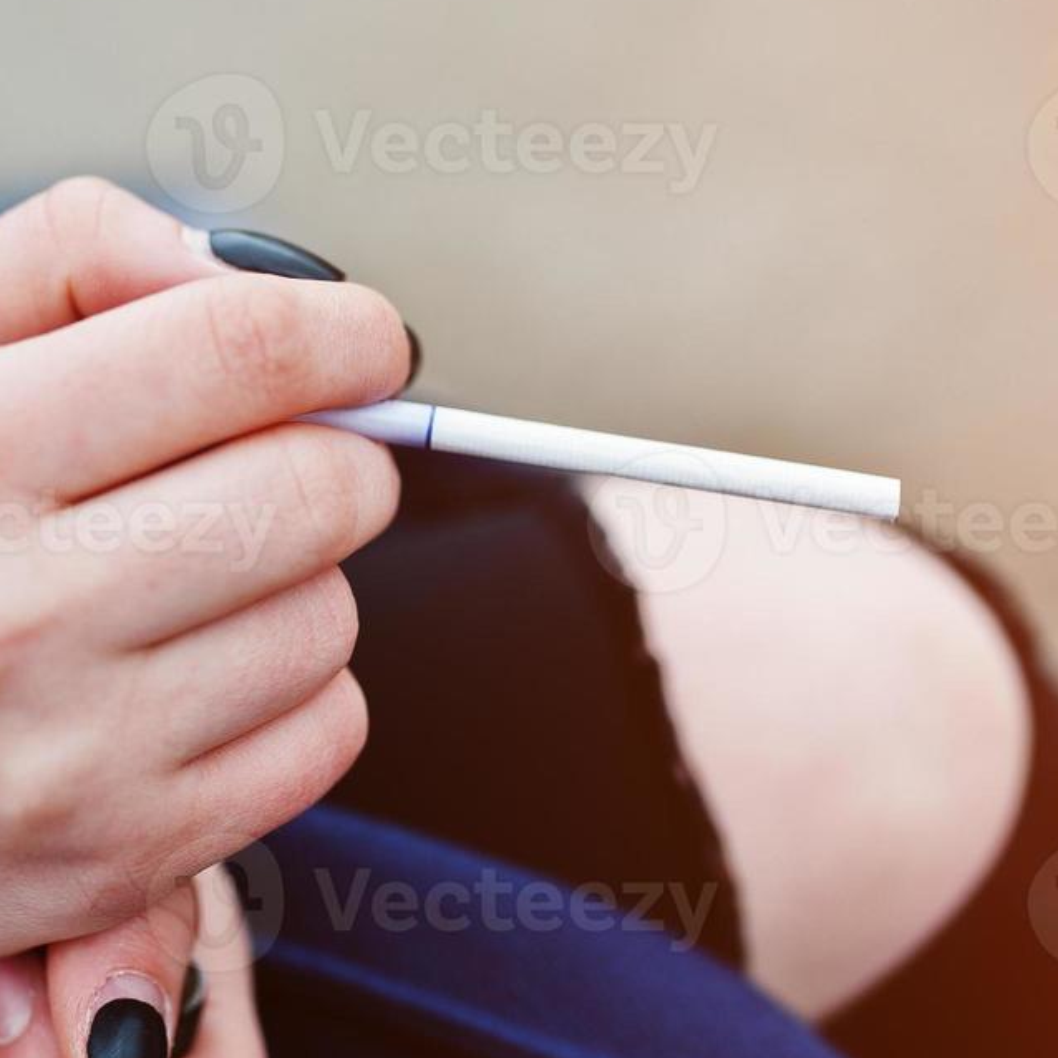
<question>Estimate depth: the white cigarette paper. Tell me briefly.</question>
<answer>The white cigarette paper is at a depth of 17.3 centimeters.</answer>
